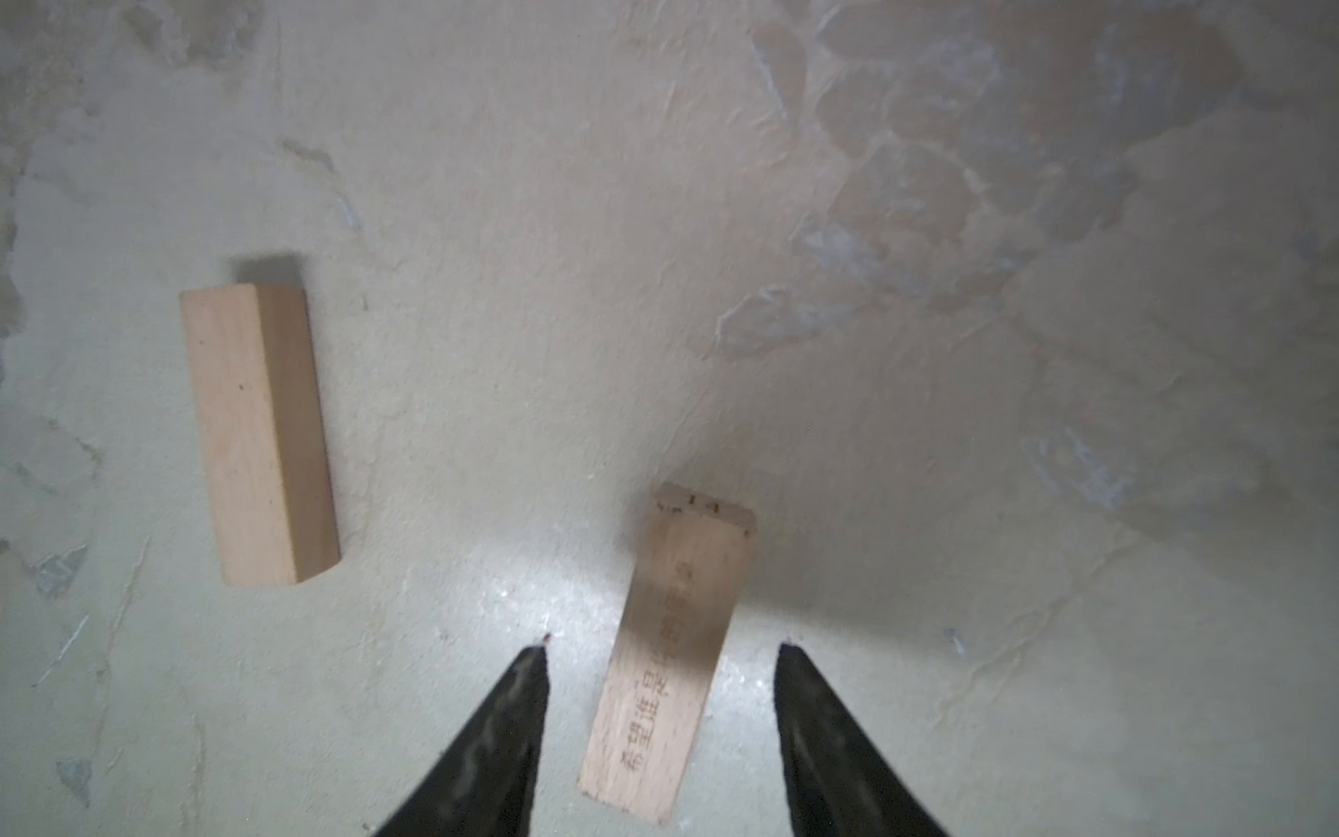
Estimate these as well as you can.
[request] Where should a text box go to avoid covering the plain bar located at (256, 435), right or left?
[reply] Right
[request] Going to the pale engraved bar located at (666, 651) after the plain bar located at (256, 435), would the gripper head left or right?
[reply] Right
